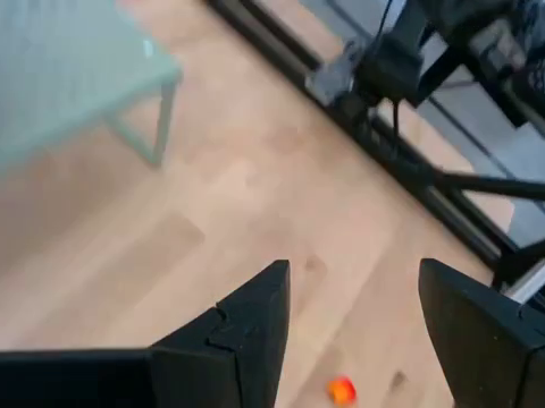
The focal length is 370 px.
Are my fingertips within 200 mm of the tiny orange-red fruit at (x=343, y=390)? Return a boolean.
false

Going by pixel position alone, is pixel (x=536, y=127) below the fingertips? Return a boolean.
false

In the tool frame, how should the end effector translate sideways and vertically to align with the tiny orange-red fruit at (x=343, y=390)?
15 mm to the right, 259 mm down

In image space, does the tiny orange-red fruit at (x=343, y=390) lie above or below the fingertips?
below

